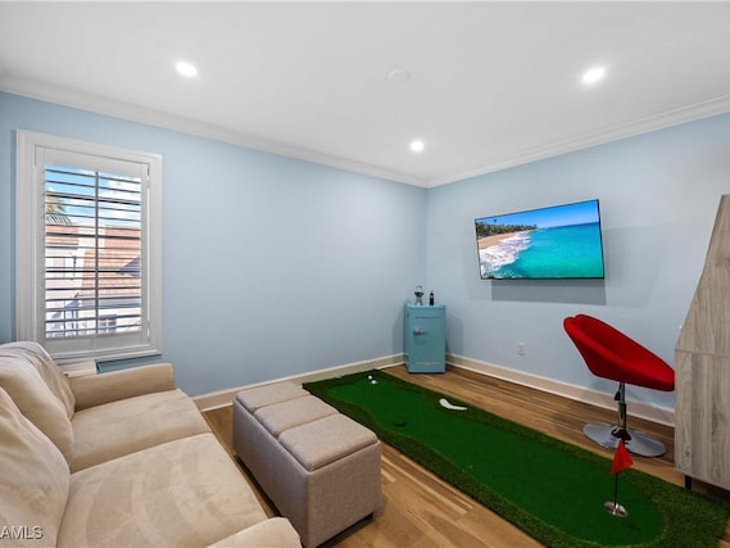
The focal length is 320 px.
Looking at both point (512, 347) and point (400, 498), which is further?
point (512, 347)

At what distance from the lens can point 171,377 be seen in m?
2.30

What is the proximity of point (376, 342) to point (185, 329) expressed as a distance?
2264 millimetres

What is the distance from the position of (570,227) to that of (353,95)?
2.37m

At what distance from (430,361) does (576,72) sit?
3.21m

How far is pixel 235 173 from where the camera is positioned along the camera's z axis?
10.3ft

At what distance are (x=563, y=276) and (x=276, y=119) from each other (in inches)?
123

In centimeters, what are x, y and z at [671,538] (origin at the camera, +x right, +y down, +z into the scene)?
(148, 128, 157)

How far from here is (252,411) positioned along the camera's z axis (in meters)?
1.99

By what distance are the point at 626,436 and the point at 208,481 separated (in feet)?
9.48

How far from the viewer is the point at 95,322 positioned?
249 centimetres

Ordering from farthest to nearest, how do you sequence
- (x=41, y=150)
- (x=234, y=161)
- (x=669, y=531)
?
(x=234, y=161) > (x=41, y=150) > (x=669, y=531)

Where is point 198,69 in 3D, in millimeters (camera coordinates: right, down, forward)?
(-1090, -1332, 2121)

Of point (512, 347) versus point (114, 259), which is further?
point (512, 347)

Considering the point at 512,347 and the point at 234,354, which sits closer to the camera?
the point at 234,354

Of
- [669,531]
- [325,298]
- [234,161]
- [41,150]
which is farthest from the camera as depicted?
[325,298]

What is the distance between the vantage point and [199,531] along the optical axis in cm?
105

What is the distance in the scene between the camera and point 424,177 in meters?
4.64

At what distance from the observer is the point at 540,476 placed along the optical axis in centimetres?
204

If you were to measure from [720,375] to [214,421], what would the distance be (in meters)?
3.47

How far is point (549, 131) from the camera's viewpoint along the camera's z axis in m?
3.06

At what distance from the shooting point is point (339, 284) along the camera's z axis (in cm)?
389

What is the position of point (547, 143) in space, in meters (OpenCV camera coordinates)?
(1.86, -1.34, 3.33)
